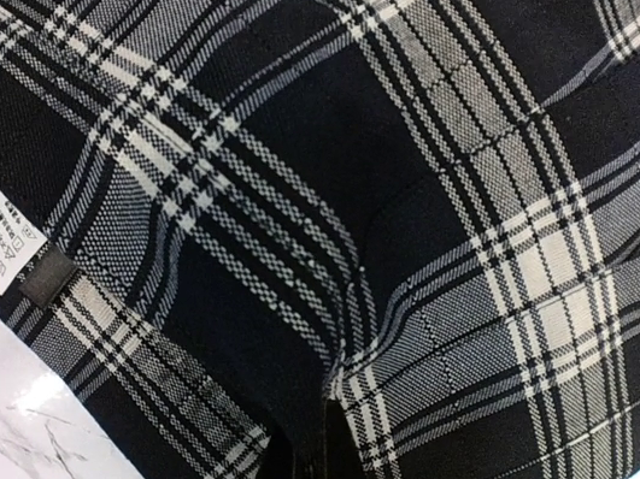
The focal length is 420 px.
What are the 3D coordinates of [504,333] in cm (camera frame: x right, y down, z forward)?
(5.4, 2.8, 11.1)

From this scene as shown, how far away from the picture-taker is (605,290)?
108 millimetres

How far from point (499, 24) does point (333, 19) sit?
4.8 centimetres

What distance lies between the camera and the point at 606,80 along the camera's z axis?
101 millimetres

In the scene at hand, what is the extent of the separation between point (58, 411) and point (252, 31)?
0.138m

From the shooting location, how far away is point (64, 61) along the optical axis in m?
0.087

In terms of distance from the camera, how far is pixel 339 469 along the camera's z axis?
6.7 centimetres

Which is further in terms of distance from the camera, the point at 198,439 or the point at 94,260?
the point at 198,439

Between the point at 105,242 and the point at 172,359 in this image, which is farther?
the point at 172,359

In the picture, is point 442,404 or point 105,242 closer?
point 105,242

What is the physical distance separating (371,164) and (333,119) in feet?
0.051

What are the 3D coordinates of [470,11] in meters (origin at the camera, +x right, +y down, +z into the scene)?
(0.043, -0.062, 0.098)

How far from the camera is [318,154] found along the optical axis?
0.332 ft

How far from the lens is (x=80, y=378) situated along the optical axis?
0.113 metres

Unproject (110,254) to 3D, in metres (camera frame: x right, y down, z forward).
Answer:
(-0.051, 0.004, 0.092)

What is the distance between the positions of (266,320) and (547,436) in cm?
9.5

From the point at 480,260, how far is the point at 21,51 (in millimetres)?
142

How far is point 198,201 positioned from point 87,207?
0.028 metres

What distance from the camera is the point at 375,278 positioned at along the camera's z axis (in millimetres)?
114

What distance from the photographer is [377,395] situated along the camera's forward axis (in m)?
0.117

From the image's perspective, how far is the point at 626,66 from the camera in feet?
0.332
